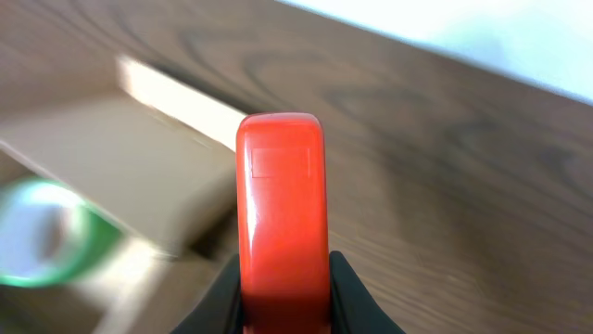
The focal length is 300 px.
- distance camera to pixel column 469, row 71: 13.3 inches
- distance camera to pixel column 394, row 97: 13.2 inches
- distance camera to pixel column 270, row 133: 2.8 inches
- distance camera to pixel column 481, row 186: 11.7 inches
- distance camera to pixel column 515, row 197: 11.5 inches
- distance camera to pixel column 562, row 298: 10.3 inches
